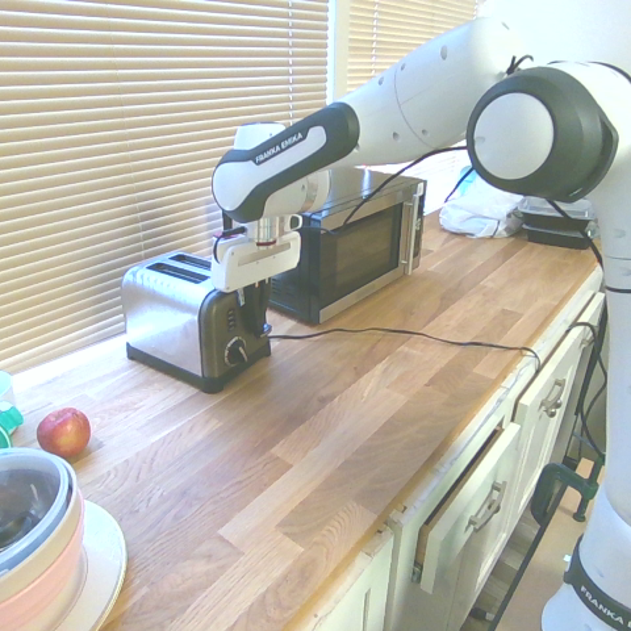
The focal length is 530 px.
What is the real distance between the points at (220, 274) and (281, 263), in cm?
14.3
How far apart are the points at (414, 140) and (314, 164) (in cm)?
11.7
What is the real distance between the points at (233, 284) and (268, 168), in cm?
24.1
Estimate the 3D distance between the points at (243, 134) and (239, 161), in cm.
13.1
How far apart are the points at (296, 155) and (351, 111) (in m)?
0.08
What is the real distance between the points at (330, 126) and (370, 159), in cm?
6.0
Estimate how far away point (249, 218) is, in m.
0.72
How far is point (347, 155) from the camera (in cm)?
60.6
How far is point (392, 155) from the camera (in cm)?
60.6
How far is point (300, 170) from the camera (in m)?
0.64
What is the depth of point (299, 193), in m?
0.75
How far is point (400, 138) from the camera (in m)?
0.58
